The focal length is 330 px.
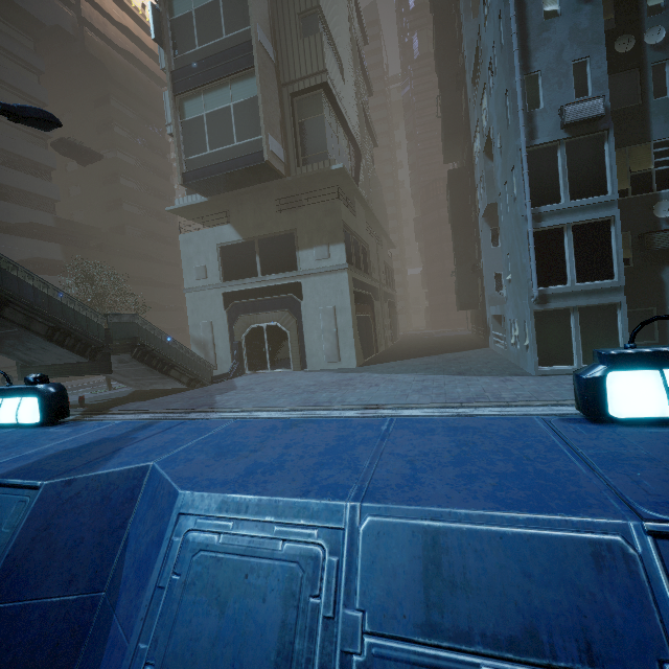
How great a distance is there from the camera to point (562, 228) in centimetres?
1234

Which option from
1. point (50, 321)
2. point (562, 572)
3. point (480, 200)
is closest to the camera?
point (562, 572)

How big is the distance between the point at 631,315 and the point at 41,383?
17588 mm

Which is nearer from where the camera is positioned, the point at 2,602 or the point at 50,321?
the point at 2,602

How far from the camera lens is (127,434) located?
2775mm

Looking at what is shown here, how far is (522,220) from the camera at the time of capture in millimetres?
12586

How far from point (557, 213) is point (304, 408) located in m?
11.5

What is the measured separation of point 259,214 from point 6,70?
2828cm

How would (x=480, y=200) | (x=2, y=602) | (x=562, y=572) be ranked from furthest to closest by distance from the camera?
1. (x=480, y=200)
2. (x=2, y=602)
3. (x=562, y=572)

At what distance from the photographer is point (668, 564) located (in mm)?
1008

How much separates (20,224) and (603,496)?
40127mm

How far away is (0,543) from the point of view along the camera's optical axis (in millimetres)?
1775

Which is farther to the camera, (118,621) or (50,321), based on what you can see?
(50,321)

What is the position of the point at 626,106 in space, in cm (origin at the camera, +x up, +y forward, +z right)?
(869, 1273, 1112)

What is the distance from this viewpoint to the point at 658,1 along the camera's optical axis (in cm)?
1223

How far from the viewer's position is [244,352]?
74.4ft

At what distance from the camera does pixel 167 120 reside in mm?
23594

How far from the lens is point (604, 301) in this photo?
467 inches

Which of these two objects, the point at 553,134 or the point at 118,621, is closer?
the point at 118,621

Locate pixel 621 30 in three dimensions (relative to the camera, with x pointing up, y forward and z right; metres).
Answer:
(11.42, 12.58, 10.79)

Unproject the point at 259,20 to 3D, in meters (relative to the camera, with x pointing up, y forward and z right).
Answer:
(17.67, 18.81, -4.20)

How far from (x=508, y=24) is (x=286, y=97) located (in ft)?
43.0

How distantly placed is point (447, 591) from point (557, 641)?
1.03ft
